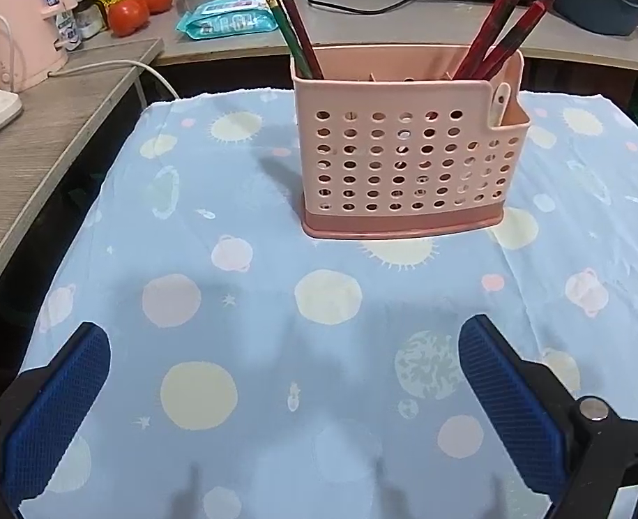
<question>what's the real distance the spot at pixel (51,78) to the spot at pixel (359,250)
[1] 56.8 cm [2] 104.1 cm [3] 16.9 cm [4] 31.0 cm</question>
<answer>[1] 56.8 cm</answer>
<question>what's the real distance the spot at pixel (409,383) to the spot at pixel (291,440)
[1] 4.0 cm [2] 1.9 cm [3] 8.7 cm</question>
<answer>[3] 8.7 cm</answer>
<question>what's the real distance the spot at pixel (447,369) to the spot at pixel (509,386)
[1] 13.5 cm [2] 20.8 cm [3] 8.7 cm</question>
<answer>[2] 20.8 cm</answer>
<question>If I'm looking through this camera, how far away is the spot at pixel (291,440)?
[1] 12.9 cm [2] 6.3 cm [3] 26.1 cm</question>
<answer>[3] 26.1 cm</answer>
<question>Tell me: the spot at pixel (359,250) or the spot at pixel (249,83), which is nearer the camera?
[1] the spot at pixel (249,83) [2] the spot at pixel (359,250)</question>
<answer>[2] the spot at pixel (359,250)</answer>
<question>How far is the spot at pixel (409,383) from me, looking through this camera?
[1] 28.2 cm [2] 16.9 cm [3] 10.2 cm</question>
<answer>[1] 28.2 cm</answer>
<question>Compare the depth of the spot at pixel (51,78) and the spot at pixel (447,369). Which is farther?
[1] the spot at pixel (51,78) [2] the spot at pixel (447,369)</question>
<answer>[1] the spot at pixel (51,78)</answer>
